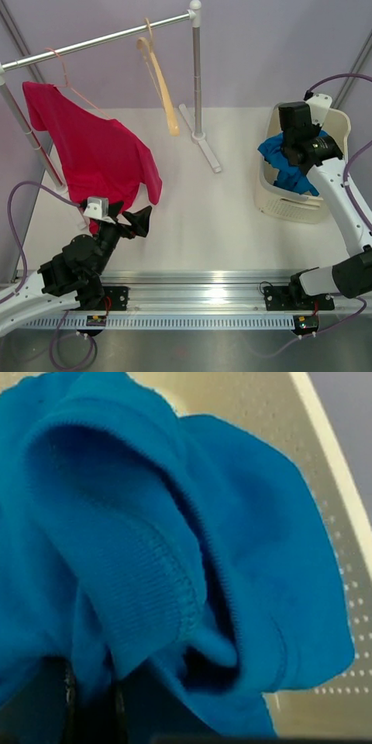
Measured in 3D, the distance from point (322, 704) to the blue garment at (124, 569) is 29.8 cm.
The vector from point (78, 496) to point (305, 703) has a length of 31.6 cm.
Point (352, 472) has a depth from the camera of 51.9 cm.
